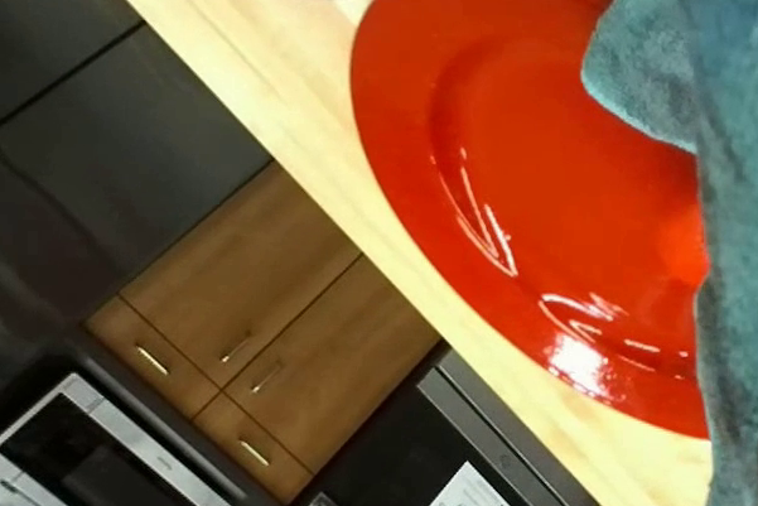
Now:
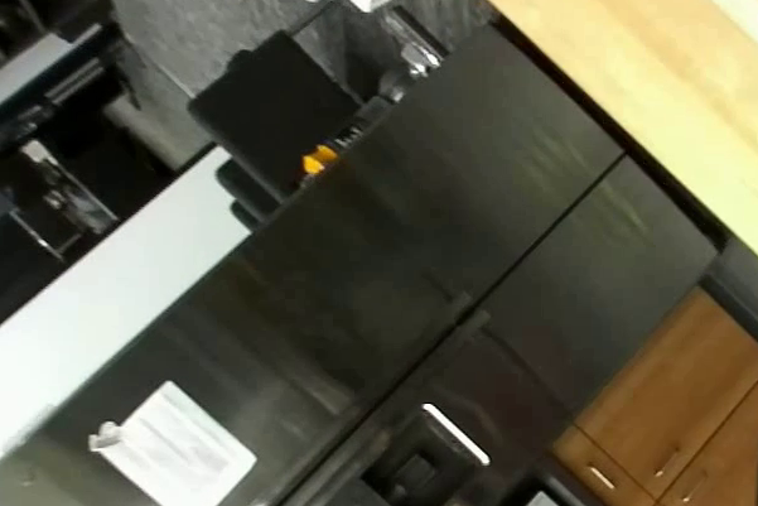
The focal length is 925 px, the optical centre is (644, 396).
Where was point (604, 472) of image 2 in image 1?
[156, 354]
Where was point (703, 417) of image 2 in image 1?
[284, 301]
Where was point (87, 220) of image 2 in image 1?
out of view
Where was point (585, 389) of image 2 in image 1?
[136, 256]
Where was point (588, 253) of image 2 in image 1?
[149, 94]
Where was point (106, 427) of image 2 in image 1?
out of view
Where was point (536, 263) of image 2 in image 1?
[76, 95]
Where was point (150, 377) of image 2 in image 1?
out of view
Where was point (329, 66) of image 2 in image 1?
out of view
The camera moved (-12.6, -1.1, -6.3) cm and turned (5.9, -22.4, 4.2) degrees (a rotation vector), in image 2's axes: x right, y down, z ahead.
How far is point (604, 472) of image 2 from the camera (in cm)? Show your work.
In image 1: (156, 354)
Lens distortion: small
Corrected for the turn = (156, 354) rotated by (-5.9, 22.4, -4.2) degrees = (558, 469)
Disparity in x = 558 - 604 = -46 px
Pixels from centre = 558 - 644 = -86 px
Depth = (focal length * move right - pixels from centre * move ahead) / disparity = (925 * (-12.6) - (-86) * (-6.3)) / (-46) = (-11655 - 541.8) / (-46) = -12196.8 / (-46) = 265.1 cm
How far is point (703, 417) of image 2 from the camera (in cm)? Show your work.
In image 1: (284, 301)
Lens distortion: small
Corrected for the turn = (284, 301) rotated by (-5.9, 22.4, -4.2) degrees = (661, 413)
Disparity in x = 661 - 703 = -42 px
Pixels from centre = 661 - 644 = 17 px
Depth = (focal length * move right - pixels from centre * move ahead) / disparity = (925 * (-12.6) - 17 * (-6.3)) / (-42) = (-11655 - (-107.1)) / (-42) = -11547.9 / (-42) = 274.9 cm
